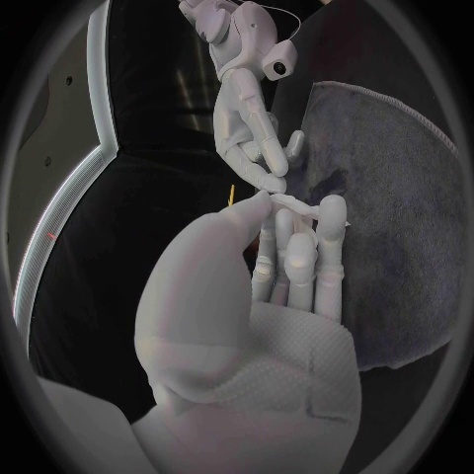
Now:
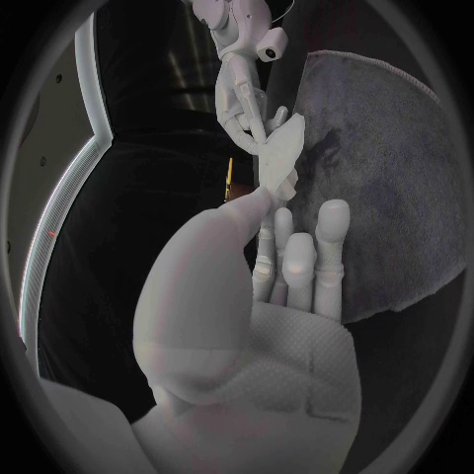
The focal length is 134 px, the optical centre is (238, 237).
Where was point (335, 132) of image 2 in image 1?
[341, 173]
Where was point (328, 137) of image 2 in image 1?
[333, 177]
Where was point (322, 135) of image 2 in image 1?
[327, 174]
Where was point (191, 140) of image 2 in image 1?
[194, 161]
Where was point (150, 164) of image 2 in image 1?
[153, 180]
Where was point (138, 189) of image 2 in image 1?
[140, 204]
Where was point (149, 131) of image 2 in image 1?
[154, 147]
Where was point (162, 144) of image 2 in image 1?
[166, 162]
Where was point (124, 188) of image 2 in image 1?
[126, 201]
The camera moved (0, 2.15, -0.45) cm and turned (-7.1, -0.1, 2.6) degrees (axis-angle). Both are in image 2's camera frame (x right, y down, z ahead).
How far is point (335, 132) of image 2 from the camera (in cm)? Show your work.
Match in image 1: (341, 173)
Lens distortion: too large to triangulate
Estimated depth: about 11.6 cm
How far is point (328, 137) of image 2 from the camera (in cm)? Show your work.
Match in image 1: (333, 177)
Lens distortion: too large to triangulate
Estimated depth: about 12.9 cm
